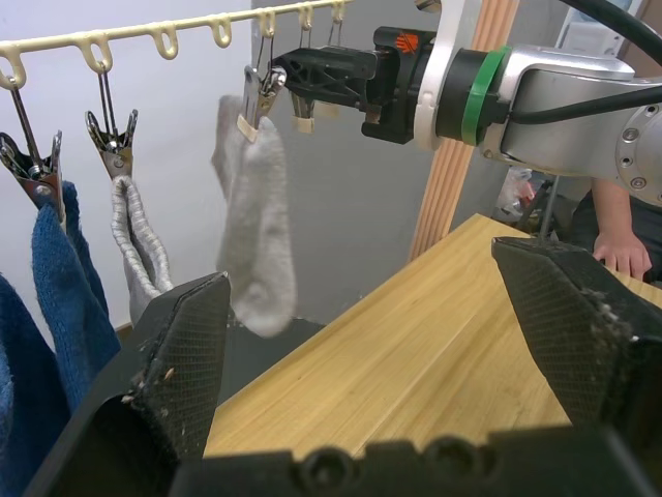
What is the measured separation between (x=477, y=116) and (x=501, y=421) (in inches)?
10.14

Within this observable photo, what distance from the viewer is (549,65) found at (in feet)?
0.616

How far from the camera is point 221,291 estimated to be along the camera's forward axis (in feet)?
0.334

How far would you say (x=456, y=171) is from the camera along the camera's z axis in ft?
1.605

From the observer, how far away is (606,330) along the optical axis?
0.064 m

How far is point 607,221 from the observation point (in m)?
0.845

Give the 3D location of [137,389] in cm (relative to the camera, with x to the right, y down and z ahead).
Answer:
(-2.9, 2.1, 6.0)

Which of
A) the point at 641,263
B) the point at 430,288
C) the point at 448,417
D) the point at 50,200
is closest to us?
the point at 50,200

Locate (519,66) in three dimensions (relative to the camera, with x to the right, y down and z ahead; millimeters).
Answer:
(89, -85, 193)

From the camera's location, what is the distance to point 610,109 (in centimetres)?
17.7

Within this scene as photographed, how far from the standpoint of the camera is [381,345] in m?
0.385

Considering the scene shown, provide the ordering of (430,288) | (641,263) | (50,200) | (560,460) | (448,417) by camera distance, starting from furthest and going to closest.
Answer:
(641,263) → (430,288) → (448,417) → (50,200) → (560,460)

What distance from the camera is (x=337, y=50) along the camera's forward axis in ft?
0.710

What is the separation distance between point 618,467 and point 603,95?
18.1cm

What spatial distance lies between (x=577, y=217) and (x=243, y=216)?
988 millimetres

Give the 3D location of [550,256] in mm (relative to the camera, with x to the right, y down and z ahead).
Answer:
(44, 2, 82)

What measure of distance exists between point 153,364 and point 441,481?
0.045 metres

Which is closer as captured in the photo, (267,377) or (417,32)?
(417,32)

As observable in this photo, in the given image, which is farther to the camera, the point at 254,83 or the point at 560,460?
the point at 254,83

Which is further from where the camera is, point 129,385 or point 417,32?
point 417,32

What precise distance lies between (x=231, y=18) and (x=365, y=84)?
0.261 feet

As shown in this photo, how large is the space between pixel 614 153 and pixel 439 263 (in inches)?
12.93

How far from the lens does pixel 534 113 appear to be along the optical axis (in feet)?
0.646
